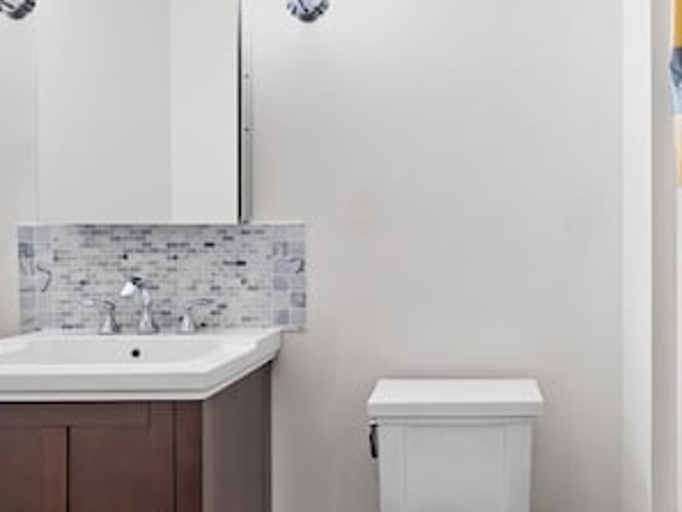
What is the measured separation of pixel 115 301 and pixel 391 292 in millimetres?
716

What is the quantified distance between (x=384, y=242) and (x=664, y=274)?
29.9 inches

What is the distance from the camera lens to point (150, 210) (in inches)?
87.8

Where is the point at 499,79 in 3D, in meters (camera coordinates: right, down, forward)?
(0.41, -0.46, 2.13)

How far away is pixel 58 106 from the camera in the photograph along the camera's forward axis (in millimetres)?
2285

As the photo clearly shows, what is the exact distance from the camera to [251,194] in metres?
2.24

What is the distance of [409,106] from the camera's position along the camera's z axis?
2.18m

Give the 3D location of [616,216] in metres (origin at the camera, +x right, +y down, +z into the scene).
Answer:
(0.72, -0.10, 2.08)

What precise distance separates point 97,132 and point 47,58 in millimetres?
221

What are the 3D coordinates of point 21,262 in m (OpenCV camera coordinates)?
(-0.81, 0.02, 2.35)

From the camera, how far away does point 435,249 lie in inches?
85.4

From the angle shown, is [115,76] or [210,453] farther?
[115,76]

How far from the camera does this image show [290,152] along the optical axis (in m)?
2.23

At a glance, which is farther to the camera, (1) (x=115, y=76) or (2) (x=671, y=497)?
(1) (x=115, y=76)

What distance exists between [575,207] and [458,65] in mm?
482

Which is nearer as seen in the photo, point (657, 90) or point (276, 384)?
point (657, 90)

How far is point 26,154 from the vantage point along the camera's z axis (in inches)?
92.4

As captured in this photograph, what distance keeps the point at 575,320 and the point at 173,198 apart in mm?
1077

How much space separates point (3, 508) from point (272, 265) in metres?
0.81

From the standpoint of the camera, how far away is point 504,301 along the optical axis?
2.14m

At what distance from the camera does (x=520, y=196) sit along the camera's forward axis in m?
2.13
